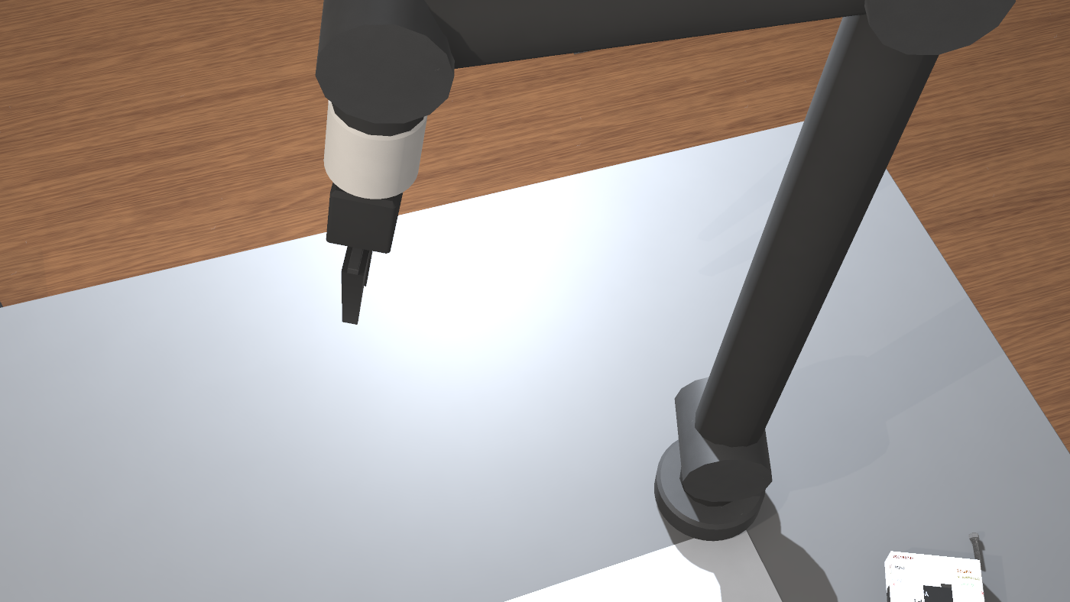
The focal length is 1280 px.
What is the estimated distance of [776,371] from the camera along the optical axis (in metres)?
1.128

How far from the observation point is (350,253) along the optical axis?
986 millimetres

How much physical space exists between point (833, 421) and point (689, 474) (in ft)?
0.886

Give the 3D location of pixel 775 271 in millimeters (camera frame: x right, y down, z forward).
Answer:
(192, -24, 1026)

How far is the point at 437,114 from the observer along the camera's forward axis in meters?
2.730

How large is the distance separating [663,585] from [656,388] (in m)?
0.240

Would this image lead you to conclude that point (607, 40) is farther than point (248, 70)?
No

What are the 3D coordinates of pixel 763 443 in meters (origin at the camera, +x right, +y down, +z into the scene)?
(0.224, 0.140, 1.258)

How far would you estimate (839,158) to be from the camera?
0.908 meters

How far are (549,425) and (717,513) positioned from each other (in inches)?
8.51

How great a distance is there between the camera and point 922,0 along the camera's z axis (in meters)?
0.769

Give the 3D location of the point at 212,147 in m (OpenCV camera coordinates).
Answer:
(-0.669, -0.319, 2.661)

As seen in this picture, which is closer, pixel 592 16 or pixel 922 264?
pixel 592 16

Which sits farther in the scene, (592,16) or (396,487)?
(396,487)

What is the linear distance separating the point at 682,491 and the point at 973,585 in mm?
306

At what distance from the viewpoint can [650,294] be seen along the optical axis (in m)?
1.540

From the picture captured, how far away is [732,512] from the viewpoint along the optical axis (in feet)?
4.368

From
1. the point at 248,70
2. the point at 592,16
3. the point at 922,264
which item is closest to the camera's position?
the point at 592,16

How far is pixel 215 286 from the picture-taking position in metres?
1.533

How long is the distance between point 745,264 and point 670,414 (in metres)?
0.238

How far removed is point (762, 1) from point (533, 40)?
0.472ft

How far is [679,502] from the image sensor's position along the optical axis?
133.7cm

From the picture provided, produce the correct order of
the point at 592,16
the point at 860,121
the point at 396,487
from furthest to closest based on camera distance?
the point at 396,487 → the point at 860,121 → the point at 592,16
